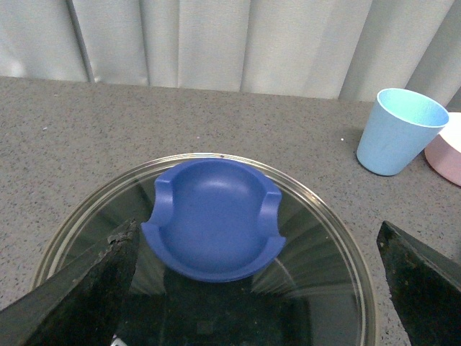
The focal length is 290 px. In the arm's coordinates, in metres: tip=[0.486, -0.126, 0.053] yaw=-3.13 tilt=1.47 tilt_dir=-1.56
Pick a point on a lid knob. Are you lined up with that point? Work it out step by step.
Lid knob: pixel (212, 220)
Where the gripper would land if lowered vertically: (254, 252)
Offset right in the image ~ -0.017 m
Offset up in the image ~ 0.016 m
Image right, in the arm's axes = (cos(yaw), sin(yaw)) = (cos(-3.13), sin(-3.13)) = (-1.000, -0.012)
Image up, in the arm's axes = (-sin(yaw), cos(yaw)) = (0.012, -1.000)
Move = offset right * image right + offset up * image up = -0.017 * (-1.000, -0.012) + 0.016 * (0.012, -1.000) = (0.017, -0.016) m
Target = tip + move = (0.486, -0.126) + (0.017, -0.016) = (0.503, -0.142) m
Length of the move = sqrt(0.017**2 + (-0.016)**2) = 0.023 m
Lined up (within 0.02 m)? 0.023 >= 0.02, so no
